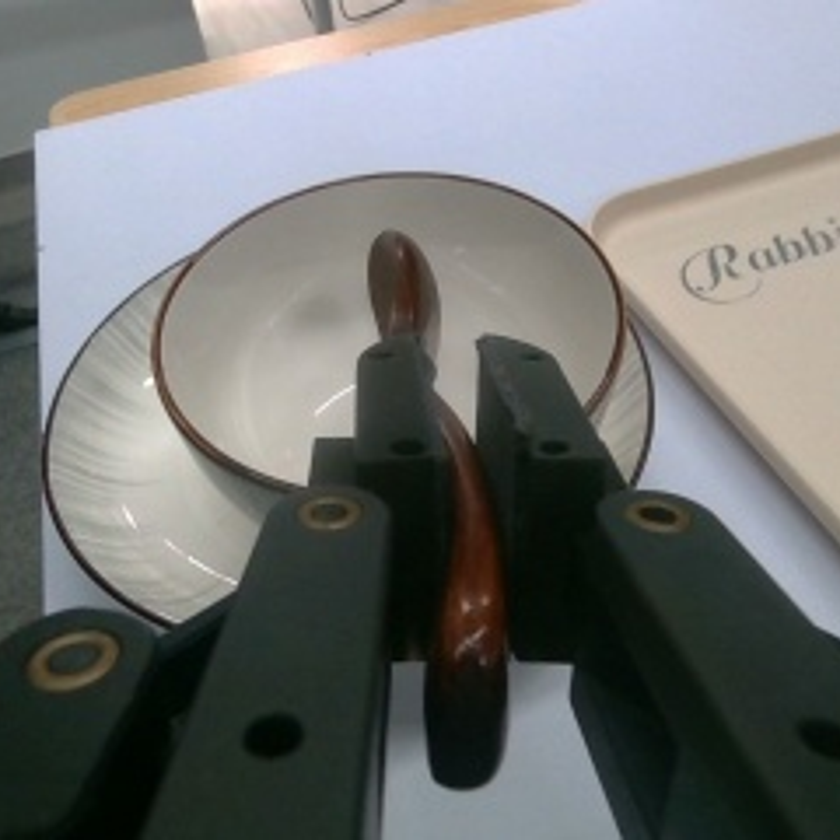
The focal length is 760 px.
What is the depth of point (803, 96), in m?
0.38
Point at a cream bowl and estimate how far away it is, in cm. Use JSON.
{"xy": [260, 334], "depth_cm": 22.6}
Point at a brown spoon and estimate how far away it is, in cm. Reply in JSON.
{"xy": [467, 638], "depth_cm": 8.1}
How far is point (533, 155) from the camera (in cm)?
36.8
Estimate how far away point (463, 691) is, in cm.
8.0
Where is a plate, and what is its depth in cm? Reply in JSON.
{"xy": [159, 516], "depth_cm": 22.3}
